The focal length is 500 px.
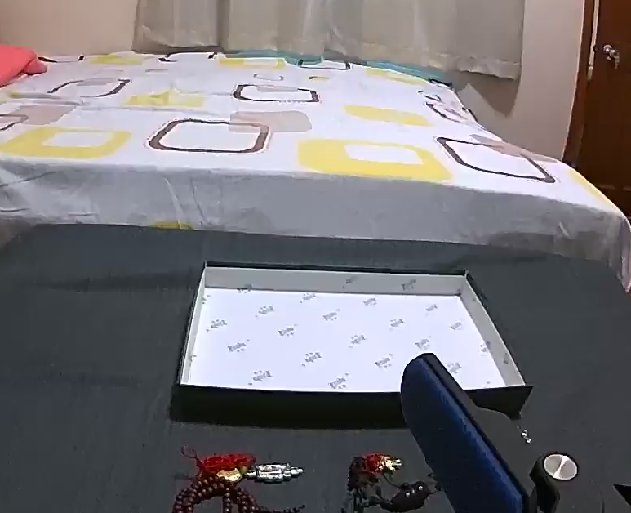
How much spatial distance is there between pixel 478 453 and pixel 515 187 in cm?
79.8

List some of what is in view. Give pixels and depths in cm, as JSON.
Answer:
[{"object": "bed", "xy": [195, 159], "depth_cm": 80.0}, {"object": "red knot", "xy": [373, 465], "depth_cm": 38.1}, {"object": "open white-lined box", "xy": [338, 339], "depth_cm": 53.0}]

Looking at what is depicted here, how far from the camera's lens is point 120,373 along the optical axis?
44.0 centimetres

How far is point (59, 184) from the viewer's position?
2.429ft

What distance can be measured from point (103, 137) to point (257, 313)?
55.3cm

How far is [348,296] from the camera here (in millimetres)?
605

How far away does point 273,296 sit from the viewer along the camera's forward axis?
1.916 ft

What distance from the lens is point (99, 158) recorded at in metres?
0.77

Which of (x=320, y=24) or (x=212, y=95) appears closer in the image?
(x=212, y=95)

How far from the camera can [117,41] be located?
1.94m

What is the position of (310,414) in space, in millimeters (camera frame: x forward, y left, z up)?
(422, 0, -136)

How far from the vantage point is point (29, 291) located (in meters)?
0.53

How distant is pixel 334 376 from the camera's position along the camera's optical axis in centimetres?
47.9

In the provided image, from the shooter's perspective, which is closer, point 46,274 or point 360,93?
point 46,274

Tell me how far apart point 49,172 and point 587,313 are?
2.820 feet

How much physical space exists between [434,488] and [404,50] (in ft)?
6.20

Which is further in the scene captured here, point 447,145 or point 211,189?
point 447,145

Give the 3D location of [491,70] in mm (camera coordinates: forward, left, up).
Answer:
(2023, -812, 781)
